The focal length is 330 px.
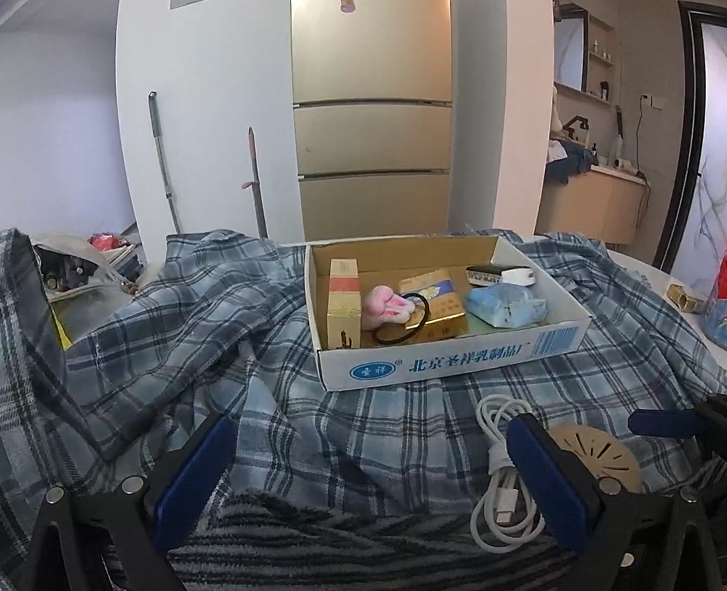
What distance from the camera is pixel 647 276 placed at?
407mm

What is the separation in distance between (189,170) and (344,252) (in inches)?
55.25

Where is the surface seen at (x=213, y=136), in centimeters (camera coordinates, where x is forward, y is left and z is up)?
(129.1, 69.7, 75.3)

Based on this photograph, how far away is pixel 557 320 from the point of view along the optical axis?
282 millimetres

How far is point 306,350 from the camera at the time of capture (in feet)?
0.873

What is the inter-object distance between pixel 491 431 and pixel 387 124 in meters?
0.999

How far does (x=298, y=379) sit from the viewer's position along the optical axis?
237mm

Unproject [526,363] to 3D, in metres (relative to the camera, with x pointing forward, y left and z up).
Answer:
(0.249, -0.139, -0.056)

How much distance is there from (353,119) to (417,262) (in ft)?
2.489

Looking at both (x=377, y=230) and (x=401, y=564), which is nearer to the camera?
(x=401, y=564)

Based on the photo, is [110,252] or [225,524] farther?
[110,252]

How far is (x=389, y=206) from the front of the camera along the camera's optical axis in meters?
1.099

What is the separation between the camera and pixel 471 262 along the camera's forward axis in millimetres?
395

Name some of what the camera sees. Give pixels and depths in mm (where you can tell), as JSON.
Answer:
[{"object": "blue plaid shirt", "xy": [169, 344], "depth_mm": 252}, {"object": "grey striped cloth", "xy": [329, 563], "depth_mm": 100}, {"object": "fridge", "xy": [372, 104], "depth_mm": 910}, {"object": "pink plush", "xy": [386, 307], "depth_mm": 273}, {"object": "coiled white cable", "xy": [505, 472]}, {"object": "cardboard box", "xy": [452, 358], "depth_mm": 224}]

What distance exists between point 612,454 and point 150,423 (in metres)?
0.299

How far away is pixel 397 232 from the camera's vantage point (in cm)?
115.2

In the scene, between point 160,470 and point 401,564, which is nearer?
point 160,470

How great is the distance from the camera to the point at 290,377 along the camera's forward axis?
0.782 ft
